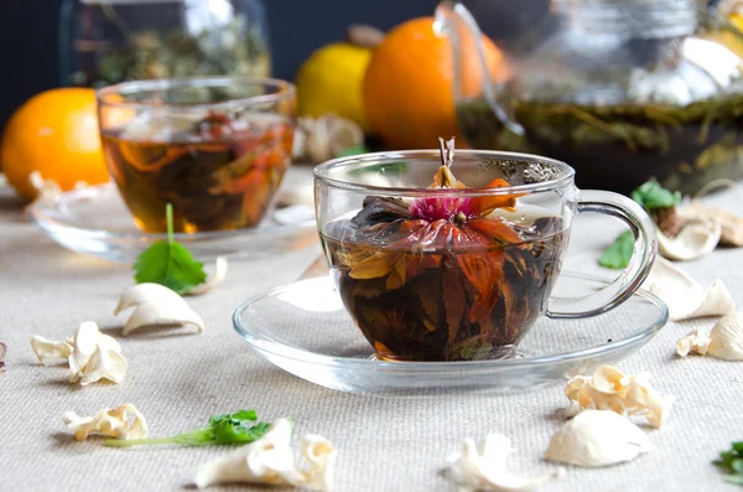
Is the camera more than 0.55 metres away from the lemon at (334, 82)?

Yes.

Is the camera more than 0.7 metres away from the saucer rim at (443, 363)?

No.

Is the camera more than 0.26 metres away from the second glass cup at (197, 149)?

Yes.

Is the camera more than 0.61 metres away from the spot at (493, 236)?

No.

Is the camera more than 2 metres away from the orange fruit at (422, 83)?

No.

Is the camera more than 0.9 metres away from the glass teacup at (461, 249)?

No.

